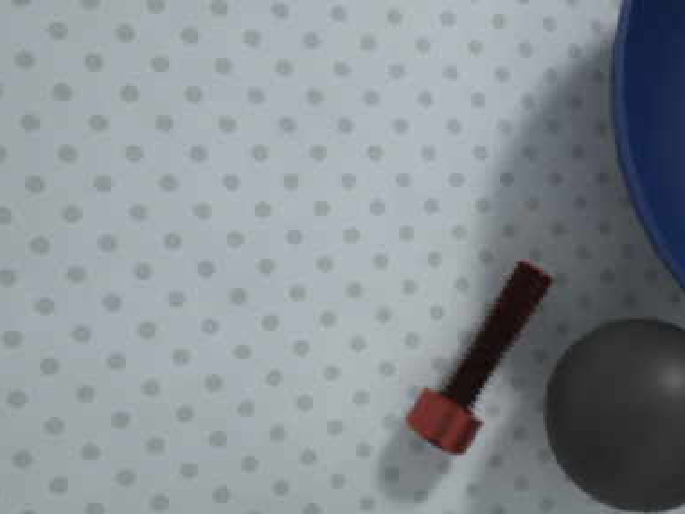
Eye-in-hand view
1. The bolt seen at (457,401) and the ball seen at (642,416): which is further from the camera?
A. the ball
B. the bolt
B
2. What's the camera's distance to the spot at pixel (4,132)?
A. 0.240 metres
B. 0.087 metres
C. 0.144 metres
A
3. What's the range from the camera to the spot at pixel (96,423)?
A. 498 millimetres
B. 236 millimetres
B
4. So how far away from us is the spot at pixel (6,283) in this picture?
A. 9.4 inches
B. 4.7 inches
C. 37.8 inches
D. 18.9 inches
A
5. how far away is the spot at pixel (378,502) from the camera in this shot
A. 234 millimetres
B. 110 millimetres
A
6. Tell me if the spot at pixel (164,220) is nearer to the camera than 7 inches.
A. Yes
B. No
B
